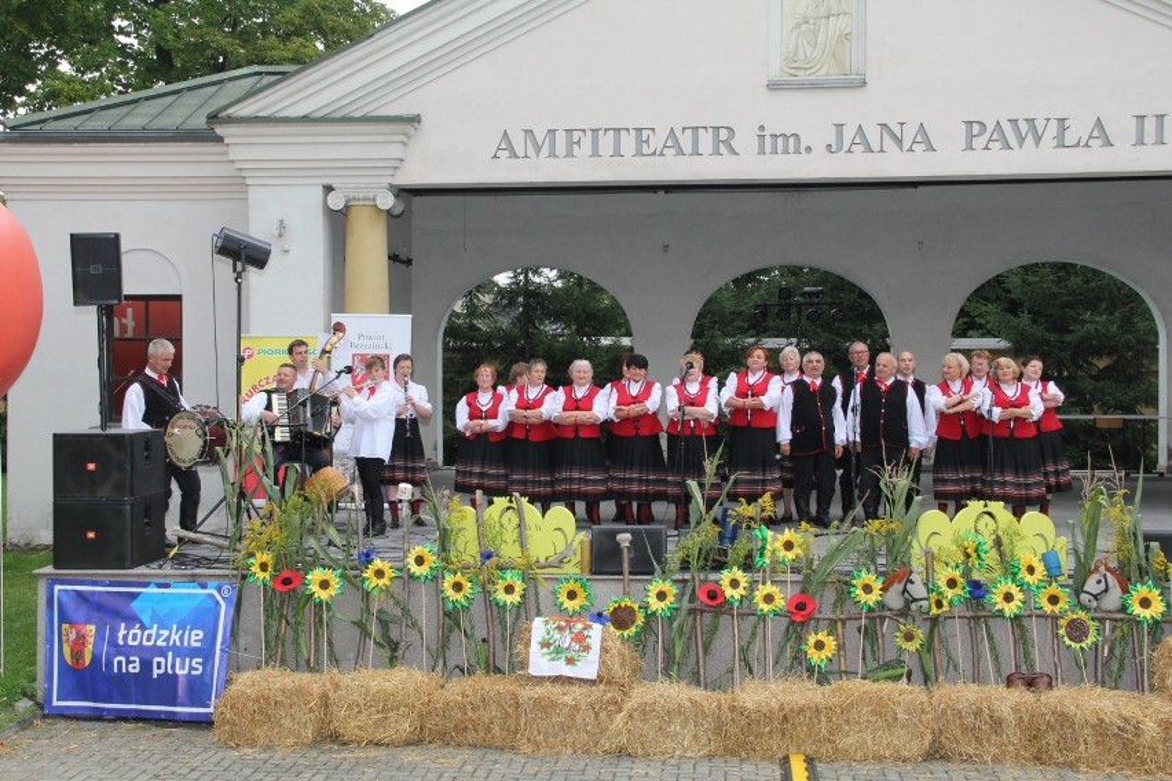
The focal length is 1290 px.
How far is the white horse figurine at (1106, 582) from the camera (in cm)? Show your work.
Opposite edges: (1102, 559), (1102, 612)
Actual span ≈ 26.9 cm
Span in pixels = 612 − 559 = 53 px
Distance from the camera = focal length × actual span / span in pixels = 1290 × 26.9 / 53 = 654.7 cm
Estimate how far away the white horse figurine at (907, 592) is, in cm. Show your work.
Opposite edges: (882, 590), (927, 590)
Actual span ≈ 23.3 cm
Span in pixels = 927 − 882 = 45 px
Distance from the camera = focal length × actual span / span in pixels = 1290 × 23.3 / 45 = 667.9 cm
